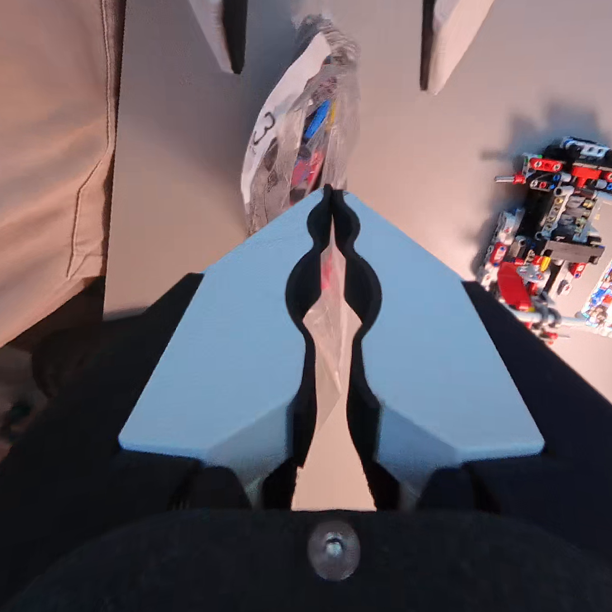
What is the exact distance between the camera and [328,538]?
57 millimetres

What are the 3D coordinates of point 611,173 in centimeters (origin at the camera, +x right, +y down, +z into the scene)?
(24.3, -10.6, 32.9)

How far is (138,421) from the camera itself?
0.072m

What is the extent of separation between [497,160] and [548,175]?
0.042 metres

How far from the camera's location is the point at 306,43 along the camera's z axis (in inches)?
11.27

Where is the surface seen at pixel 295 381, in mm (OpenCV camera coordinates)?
(-1, 11, 76)

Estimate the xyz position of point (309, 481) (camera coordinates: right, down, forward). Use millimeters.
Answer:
(7, 207, 595)

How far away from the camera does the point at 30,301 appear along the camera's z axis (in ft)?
1.142

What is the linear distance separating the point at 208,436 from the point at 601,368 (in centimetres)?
54.4

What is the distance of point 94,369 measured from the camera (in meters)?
0.080

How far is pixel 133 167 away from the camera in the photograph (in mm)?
359

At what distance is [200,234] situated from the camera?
15.54 inches

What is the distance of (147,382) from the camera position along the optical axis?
7.8cm

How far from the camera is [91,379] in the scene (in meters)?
0.079
